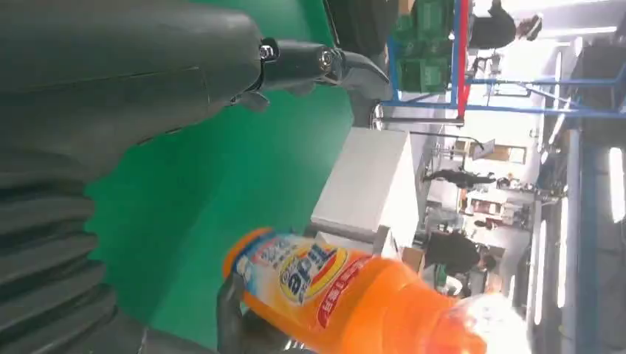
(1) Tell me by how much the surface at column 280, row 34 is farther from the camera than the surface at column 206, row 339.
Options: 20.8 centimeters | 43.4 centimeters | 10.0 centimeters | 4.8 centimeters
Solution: 10.0 centimeters
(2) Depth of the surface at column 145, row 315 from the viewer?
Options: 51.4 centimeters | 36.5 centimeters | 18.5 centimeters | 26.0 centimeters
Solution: 36.5 centimeters
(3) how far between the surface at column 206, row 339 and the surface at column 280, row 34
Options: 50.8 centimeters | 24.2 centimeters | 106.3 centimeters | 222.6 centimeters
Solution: 50.8 centimeters
